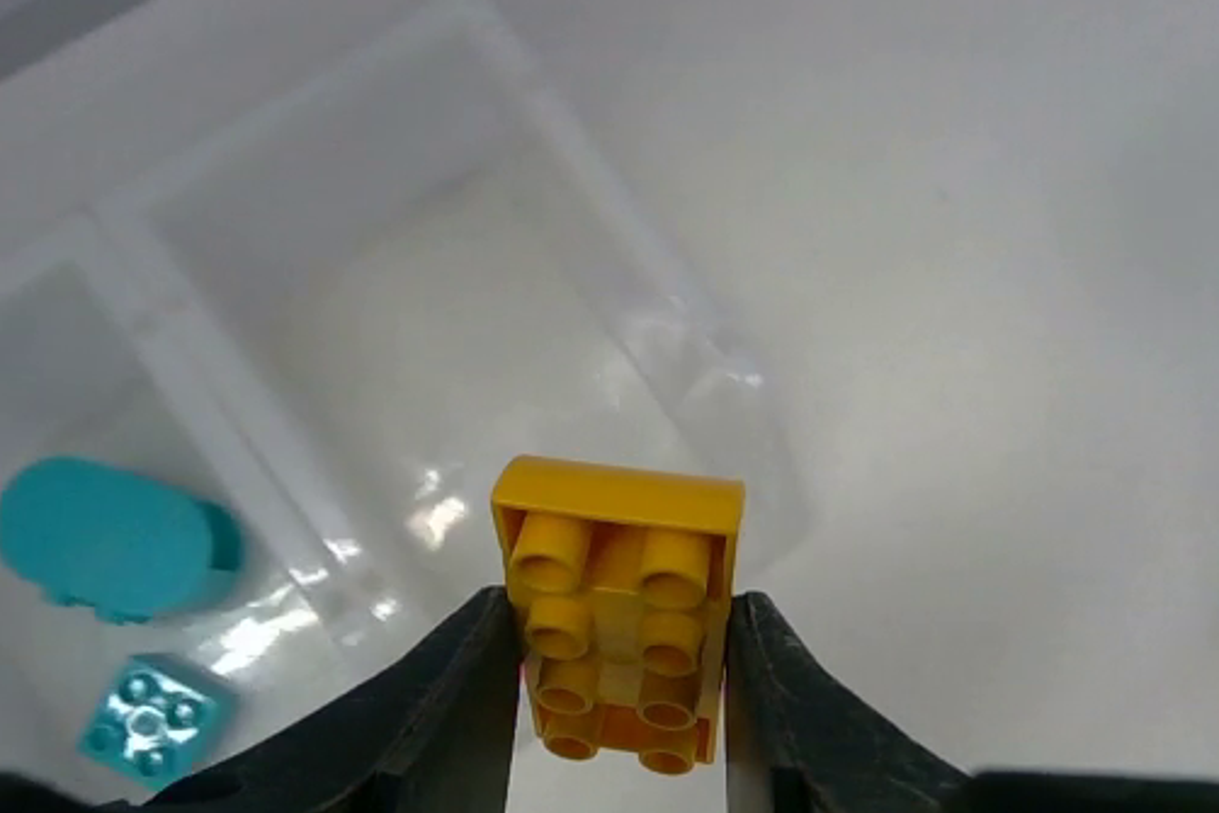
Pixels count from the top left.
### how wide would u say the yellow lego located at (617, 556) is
29 millimetres.

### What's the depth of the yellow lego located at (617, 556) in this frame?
122 millimetres.

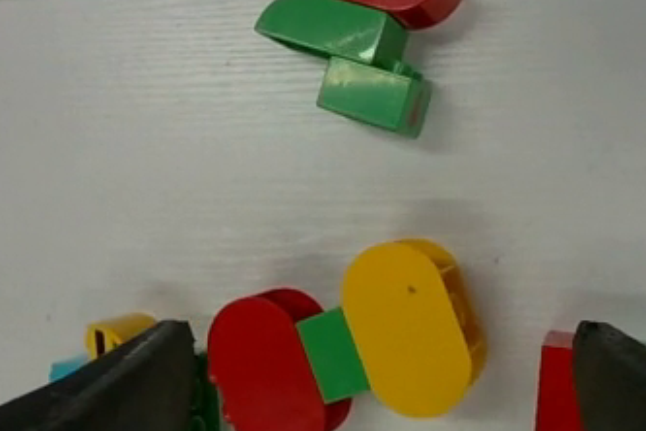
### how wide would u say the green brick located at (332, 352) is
18 millimetres.

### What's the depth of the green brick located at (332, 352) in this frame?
273 millimetres.

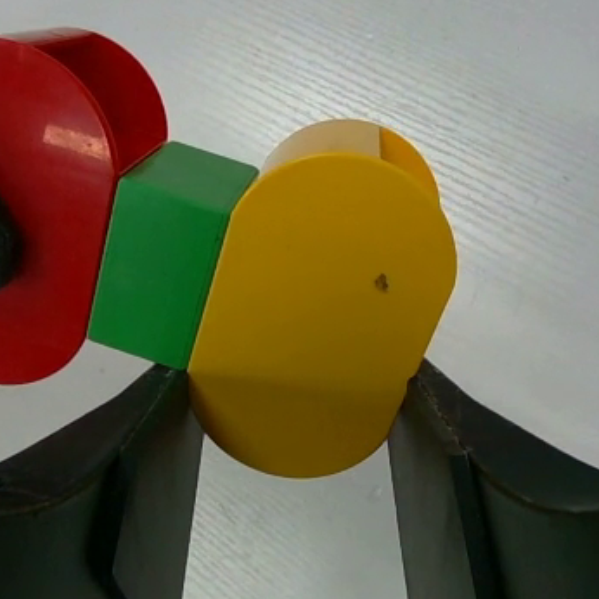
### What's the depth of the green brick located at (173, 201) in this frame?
112 millimetres.

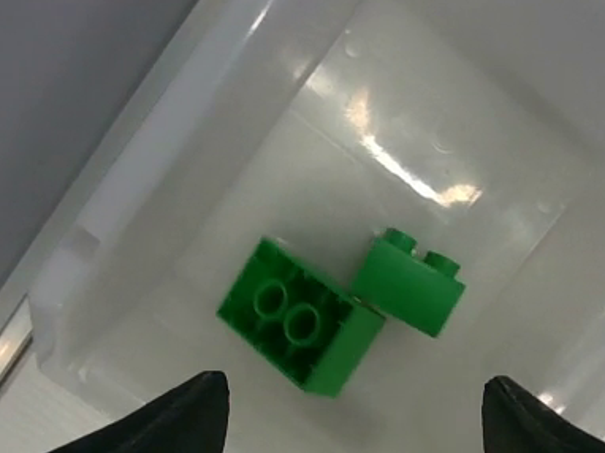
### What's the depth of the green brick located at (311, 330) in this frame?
195 millimetres.

